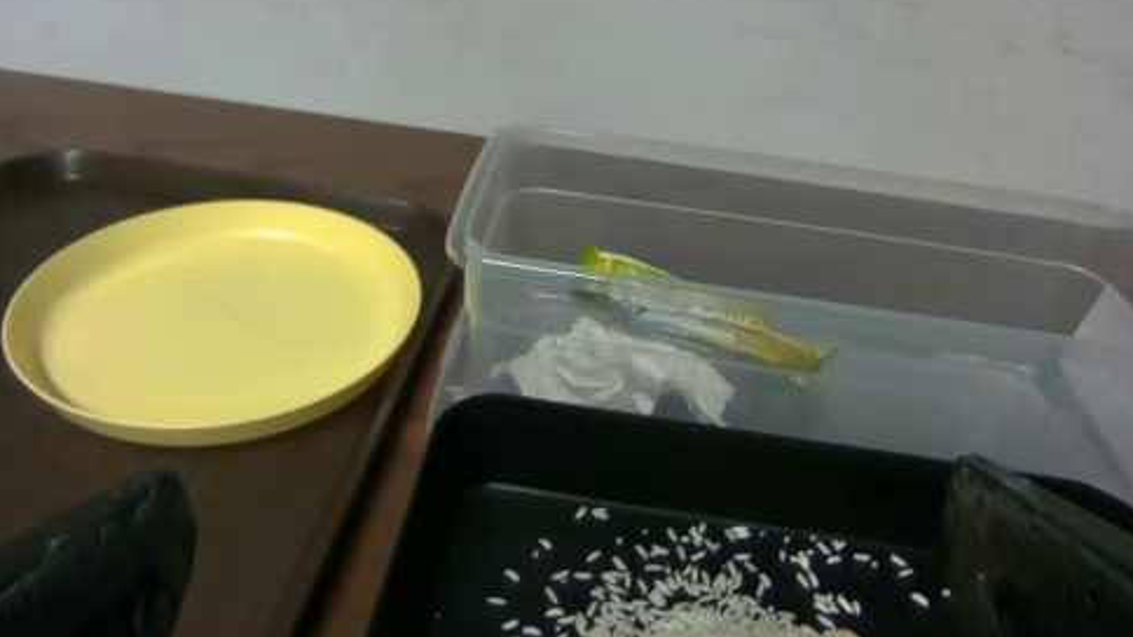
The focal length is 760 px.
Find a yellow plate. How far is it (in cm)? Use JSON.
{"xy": [216, 317], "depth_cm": 37.8}
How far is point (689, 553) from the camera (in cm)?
29.1
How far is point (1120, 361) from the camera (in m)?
0.301
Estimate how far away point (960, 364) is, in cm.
30.3
